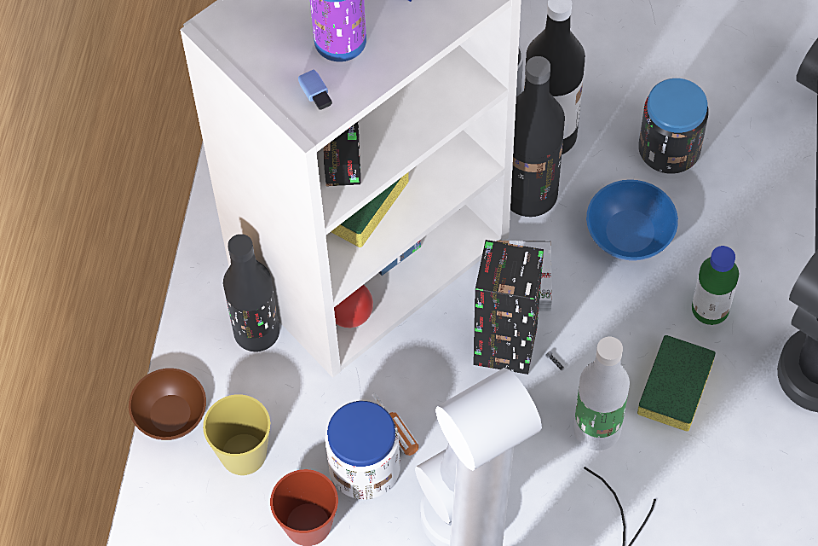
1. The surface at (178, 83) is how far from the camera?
It's 3.24 meters away.
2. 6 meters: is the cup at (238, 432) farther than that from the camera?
no
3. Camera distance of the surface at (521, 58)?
That's 2.72 meters.
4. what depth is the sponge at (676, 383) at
The depth is 2.54 meters.
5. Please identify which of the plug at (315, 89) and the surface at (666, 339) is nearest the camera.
Should be the plug at (315, 89).
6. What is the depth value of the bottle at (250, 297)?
Looks like 2.48 meters.
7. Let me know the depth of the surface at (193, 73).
Its depth is about 2.24 meters.
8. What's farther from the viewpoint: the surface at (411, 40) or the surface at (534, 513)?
I'd go with the surface at (534, 513).
